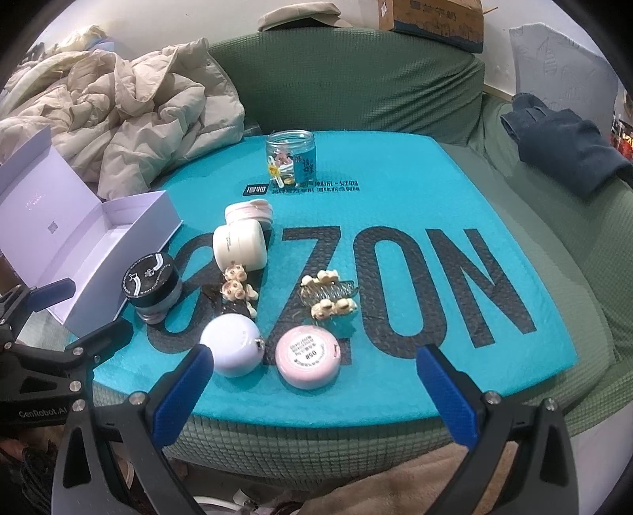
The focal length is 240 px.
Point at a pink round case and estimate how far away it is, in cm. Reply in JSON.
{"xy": [309, 350], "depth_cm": 17.2}
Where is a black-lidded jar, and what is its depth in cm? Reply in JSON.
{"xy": [152, 283], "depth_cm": 19.7}
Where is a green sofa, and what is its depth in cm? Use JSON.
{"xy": [356, 79], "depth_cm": 48.3}
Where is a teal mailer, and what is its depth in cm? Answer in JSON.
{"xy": [415, 182], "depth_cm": 36.7}
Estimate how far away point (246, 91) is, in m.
0.500
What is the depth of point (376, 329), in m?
0.205
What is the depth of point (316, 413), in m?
0.158
